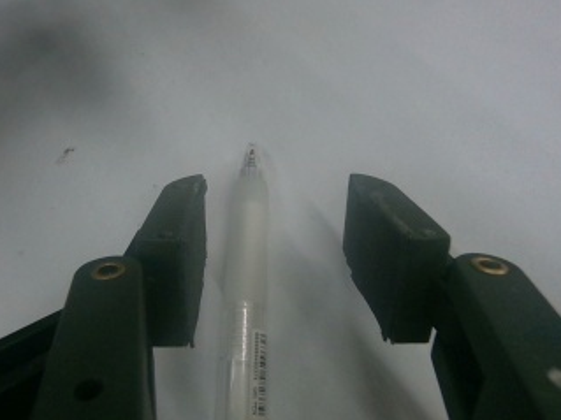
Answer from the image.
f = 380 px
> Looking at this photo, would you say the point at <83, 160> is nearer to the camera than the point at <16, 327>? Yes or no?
No.
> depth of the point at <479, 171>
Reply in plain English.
Its depth is about 13.0 cm.
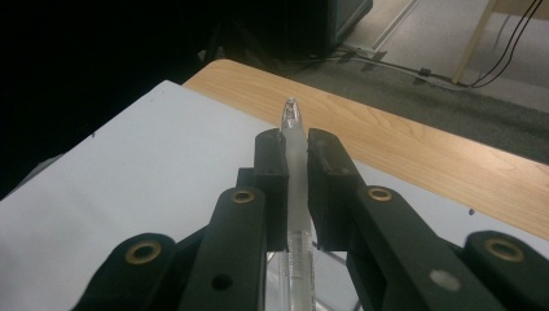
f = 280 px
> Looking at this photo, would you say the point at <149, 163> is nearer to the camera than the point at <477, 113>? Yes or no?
Yes.
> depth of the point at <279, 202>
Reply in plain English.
Its depth is about 8.0 cm.
